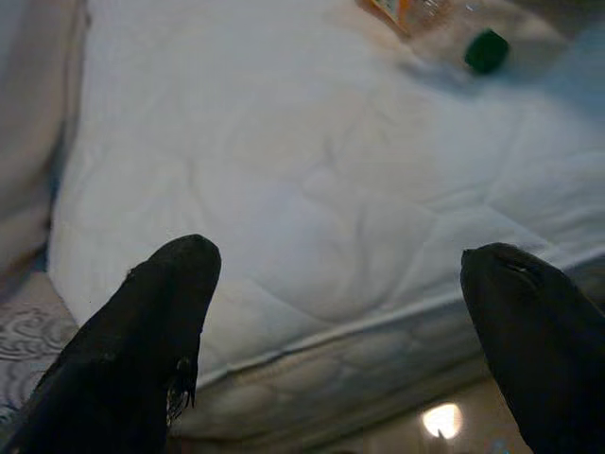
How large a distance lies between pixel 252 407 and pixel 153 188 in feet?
0.808

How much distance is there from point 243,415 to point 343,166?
0.926ft

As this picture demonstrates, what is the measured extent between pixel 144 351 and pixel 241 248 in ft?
0.883

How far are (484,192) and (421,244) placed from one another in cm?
6.4

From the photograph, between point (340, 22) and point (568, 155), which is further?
point (340, 22)

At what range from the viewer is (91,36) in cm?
60.2

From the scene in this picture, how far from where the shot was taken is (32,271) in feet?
1.227

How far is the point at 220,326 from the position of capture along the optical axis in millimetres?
321

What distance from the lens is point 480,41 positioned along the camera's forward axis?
0.319 m

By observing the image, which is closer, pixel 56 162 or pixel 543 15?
pixel 543 15

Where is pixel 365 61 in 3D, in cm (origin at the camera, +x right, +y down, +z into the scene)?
(5.9, -16.3, 37.8)

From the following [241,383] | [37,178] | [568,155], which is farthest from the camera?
[37,178]

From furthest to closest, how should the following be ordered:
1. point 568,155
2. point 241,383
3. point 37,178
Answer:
point 37,178
point 241,383
point 568,155

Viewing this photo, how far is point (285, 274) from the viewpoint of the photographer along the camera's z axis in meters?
0.321

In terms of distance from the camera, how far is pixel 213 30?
49.2 cm

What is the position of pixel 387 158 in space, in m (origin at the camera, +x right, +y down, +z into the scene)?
(0.069, -0.058, 0.326)

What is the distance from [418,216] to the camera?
0.310 metres

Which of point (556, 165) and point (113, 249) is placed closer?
point (556, 165)

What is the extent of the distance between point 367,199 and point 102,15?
1.910ft

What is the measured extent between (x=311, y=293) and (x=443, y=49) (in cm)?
25.1

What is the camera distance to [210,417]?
0.393 m

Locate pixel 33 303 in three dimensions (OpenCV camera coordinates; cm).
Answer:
(-24.1, 6.7, 34.2)

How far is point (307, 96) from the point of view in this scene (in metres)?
0.381
